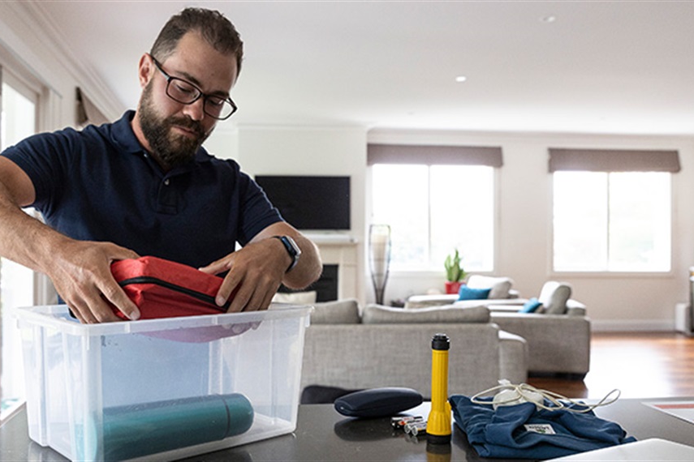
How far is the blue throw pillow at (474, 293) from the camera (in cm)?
704.7
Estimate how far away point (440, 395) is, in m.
1.041
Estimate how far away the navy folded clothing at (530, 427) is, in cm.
99.2
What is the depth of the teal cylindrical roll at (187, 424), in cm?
88.6
